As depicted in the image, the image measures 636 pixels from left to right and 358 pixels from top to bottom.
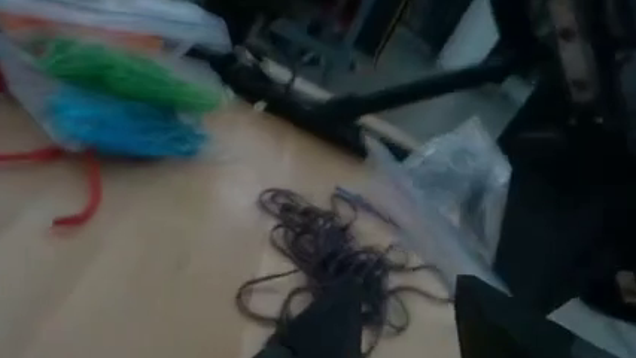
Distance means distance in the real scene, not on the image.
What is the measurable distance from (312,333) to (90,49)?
0.338 m

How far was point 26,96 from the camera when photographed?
12.40 inches

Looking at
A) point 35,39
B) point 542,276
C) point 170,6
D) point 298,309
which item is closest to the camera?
point 542,276

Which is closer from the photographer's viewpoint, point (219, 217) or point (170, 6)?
point (219, 217)

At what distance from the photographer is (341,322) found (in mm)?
80

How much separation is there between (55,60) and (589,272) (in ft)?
1.135

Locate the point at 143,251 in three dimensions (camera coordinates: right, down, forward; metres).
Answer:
(-0.099, 0.042, 0.287)

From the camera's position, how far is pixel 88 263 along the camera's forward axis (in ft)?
0.859

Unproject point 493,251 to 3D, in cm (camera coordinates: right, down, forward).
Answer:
(7.1, 2.9, 18.7)

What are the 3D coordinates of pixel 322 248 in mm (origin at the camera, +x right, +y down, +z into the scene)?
(4, 51, 356)

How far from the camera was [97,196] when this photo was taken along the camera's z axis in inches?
12.05

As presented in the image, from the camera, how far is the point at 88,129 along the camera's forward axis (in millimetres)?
318

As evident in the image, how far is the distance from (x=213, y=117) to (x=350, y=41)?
2.304 m

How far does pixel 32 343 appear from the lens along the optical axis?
0.693 ft

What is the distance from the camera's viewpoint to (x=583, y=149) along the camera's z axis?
0.174m

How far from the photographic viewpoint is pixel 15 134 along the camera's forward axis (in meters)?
0.323

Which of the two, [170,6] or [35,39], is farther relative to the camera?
[170,6]

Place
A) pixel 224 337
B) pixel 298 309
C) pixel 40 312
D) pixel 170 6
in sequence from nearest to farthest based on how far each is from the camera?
pixel 40 312
pixel 224 337
pixel 298 309
pixel 170 6

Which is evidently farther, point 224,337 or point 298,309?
point 298,309

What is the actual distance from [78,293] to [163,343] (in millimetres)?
48

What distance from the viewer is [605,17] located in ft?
0.492

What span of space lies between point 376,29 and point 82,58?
2464mm

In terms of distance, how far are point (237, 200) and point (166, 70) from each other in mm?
111
